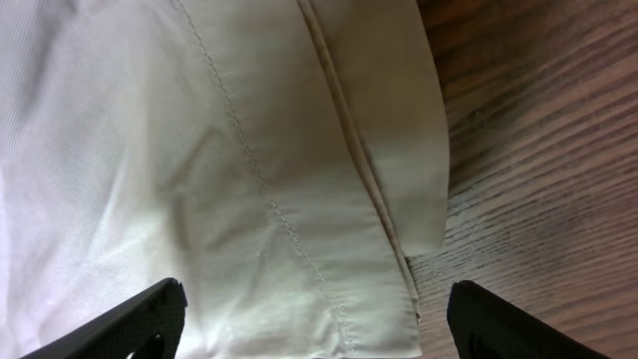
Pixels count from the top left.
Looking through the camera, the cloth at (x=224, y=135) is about 4 inches away.
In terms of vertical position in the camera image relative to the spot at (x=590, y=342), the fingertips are further up.
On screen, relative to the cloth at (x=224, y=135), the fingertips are lower.
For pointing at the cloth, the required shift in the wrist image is up.
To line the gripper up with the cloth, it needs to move 1 inch left.
